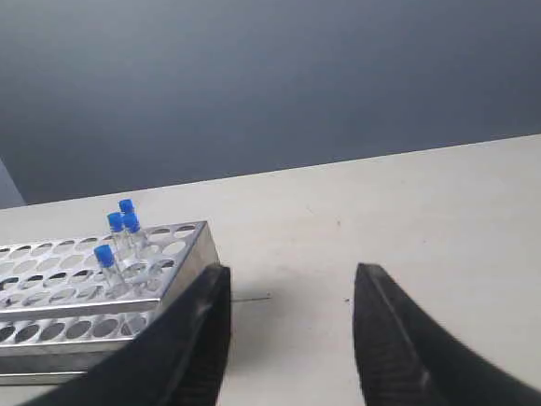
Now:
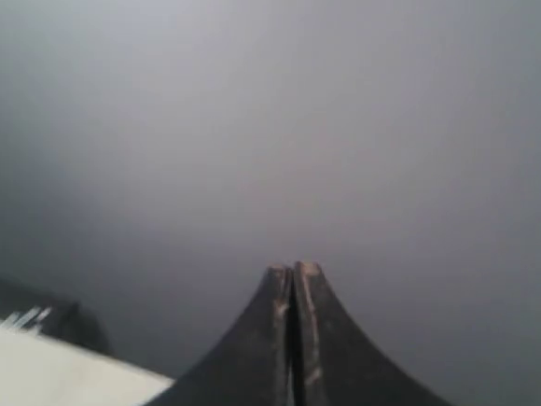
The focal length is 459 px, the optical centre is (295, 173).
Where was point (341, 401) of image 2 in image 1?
on the gripper
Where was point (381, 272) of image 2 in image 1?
[375, 19]
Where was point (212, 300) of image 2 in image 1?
[237, 128]
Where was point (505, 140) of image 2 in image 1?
out of view
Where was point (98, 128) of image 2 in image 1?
[60, 5]
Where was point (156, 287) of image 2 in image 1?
[184, 141]
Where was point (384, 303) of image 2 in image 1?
[391, 50]
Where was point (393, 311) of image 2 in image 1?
[401, 54]
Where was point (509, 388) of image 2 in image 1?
[536, 75]
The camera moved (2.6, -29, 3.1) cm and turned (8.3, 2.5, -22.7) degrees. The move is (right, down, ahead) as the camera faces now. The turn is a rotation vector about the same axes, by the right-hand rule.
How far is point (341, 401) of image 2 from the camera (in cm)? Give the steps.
Same point in image 1: it moves with the camera, so can't triangulate
Estimated depth: about 6.2 cm
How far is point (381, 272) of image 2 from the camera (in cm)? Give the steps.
Same point in image 1: (375, 19)
Lens distortion: small
Corrected for the turn = (375, 19) rotated by (-8.3, -2.5, 22.7) degrees = (391, 126)
Parallax in y = 126 - 272 = -146 px
Pixels from centre = 126 - 173 = -47 px
Depth = (focal length * move down - pixels from centre * move ahead) / parallax = (459 * (-29) - (-47) * 3.1) / (-146) = (-13311 - (-145.7)) / (-146) = -13165.3 / (-146) = 90.2 cm
